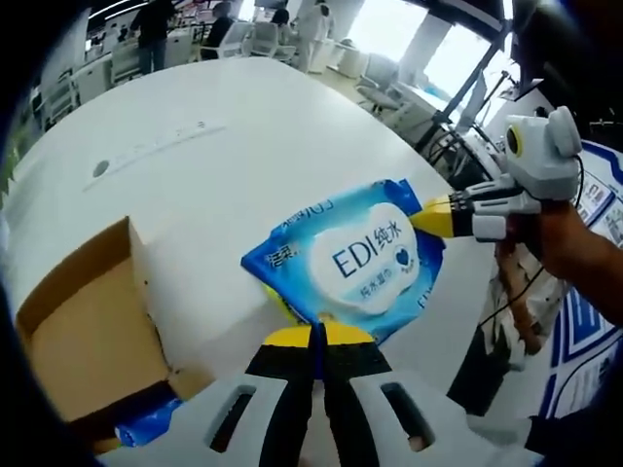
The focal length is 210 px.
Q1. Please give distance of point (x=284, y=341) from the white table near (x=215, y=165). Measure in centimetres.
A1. 26.5 cm

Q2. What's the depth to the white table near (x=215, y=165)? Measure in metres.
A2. 0.261 m

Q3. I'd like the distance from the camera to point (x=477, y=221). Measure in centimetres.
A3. 12.9 cm

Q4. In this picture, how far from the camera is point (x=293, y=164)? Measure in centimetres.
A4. 31.0 cm

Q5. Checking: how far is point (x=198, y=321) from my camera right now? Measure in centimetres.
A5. 15.9 cm

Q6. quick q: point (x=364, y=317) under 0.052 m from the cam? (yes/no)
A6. No

